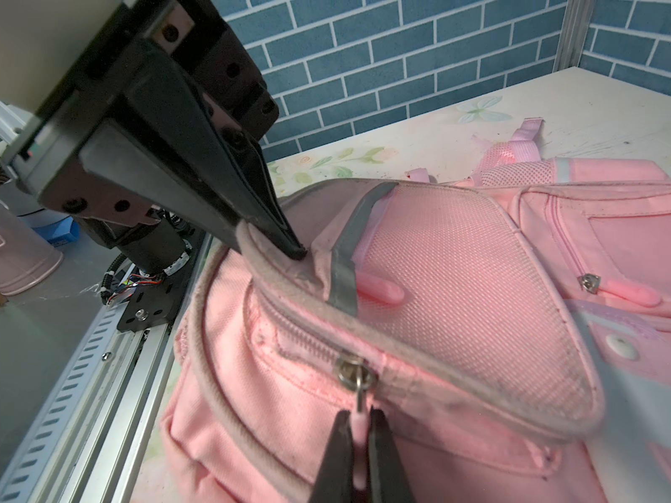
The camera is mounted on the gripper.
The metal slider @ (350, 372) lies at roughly 4 in from the camera.
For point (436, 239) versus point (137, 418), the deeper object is point (137, 418).
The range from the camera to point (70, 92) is 4 in.
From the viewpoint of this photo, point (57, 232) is 22 in away.
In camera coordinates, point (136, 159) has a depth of 4 in.
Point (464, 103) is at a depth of 22 in.
